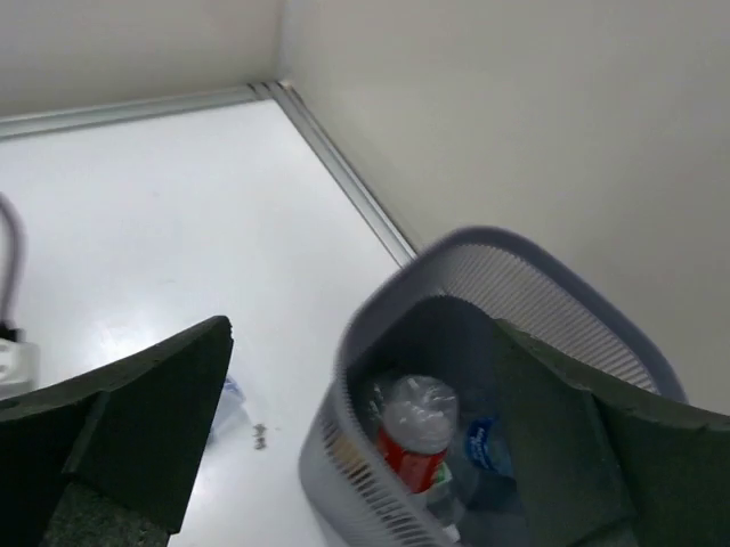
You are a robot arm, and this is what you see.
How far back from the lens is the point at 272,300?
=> 61.7 cm
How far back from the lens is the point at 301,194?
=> 74.1 cm
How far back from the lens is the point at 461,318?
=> 43.1 cm
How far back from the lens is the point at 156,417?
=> 9.9 cm
